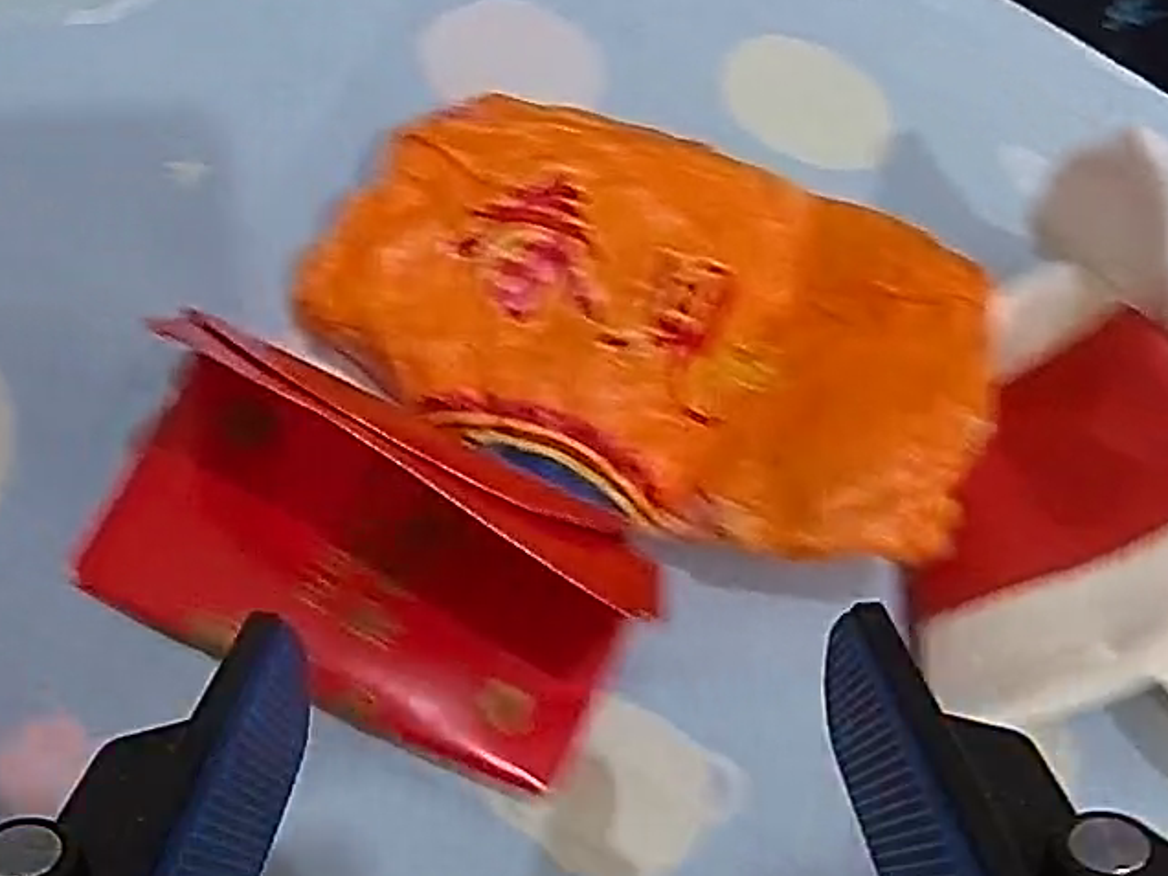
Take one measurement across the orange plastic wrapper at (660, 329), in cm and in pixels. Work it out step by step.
True span ≈ 13.0 cm
Edge pixels: (344, 209), (979, 451)
Span in the image = √((979 - 344)² + (451 - 209)²) = 680 px
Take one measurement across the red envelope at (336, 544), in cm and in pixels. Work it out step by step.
True span ≈ 9.0 cm
Edge pixels: (140, 450), (605, 674)
Span in the image = √((605 - 140)² + (674 - 450)²) = 516 px
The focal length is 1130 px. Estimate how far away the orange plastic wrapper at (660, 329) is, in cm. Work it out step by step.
Distance = focal length × true span / span in the image = 1130 × 13.0 / 680 = 21.6 cm
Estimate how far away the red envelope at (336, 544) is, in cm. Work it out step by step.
Distance = focal length × true span / span in the image = 1130 × 9.0 / 516 = 19.7 cm
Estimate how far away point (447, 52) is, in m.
0.274
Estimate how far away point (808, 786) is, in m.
0.194
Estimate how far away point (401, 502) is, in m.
0.193
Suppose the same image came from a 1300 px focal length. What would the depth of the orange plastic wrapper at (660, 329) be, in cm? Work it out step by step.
Distance = focal length × true span / span in the image = 1300 × 13.0 / 680 = 24.9 cm
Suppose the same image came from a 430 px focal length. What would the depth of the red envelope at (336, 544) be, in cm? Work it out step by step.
Distance = focal length × true span / span in the image = 430 × 9.0 / 516 = 7.5 cm
